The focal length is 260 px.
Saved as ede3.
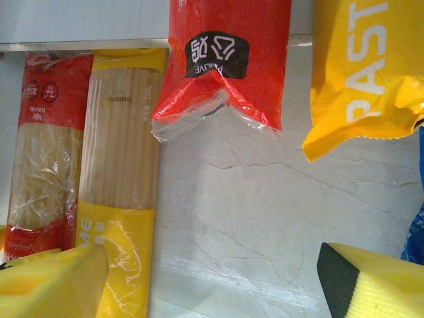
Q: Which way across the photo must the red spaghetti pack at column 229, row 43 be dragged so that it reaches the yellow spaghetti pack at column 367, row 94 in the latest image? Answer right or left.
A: right
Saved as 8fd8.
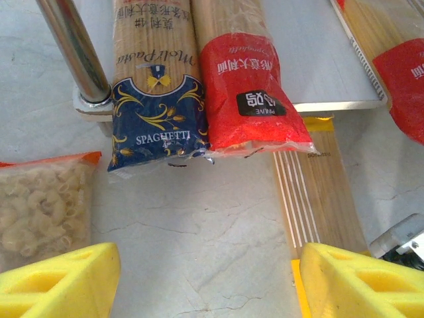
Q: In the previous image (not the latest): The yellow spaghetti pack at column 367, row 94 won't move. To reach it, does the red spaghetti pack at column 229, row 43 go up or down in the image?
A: down
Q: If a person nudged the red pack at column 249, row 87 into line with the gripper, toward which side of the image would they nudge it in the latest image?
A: left
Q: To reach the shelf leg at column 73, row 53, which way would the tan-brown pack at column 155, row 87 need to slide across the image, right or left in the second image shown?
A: left
